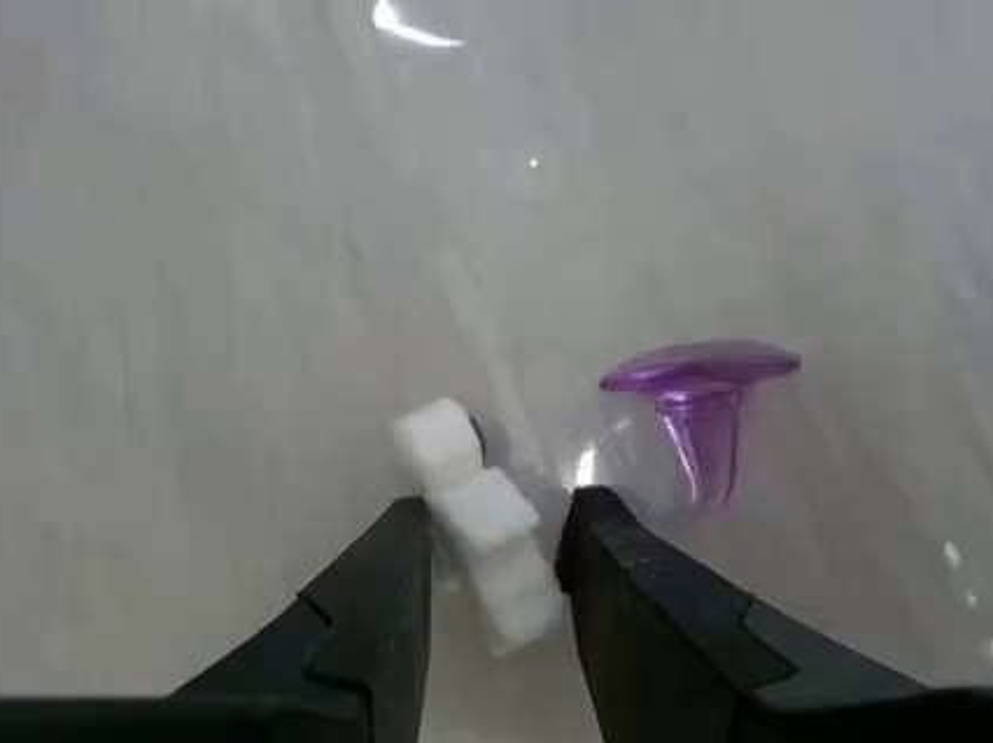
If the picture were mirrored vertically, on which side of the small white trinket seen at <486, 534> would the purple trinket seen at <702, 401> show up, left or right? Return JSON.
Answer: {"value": "right"}
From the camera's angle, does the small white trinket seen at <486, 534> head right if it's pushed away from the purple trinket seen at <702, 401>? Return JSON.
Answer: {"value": "no"}
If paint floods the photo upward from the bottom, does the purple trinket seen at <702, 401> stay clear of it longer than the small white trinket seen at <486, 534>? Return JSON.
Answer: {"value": "yes"}
